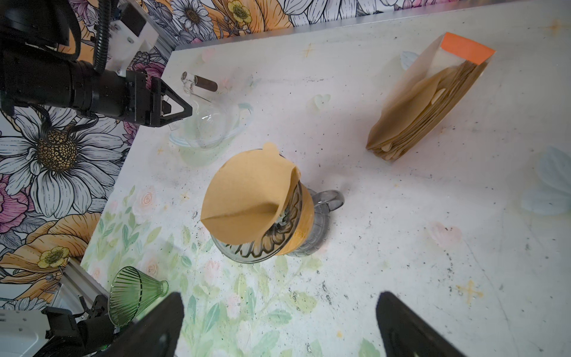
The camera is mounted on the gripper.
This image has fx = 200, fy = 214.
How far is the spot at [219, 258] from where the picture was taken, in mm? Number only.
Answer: 406
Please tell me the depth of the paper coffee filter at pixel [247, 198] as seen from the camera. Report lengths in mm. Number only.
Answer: 243
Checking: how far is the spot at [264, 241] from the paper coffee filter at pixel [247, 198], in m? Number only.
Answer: 0.065
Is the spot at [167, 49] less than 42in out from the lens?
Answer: Yes.
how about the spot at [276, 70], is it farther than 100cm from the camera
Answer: No.
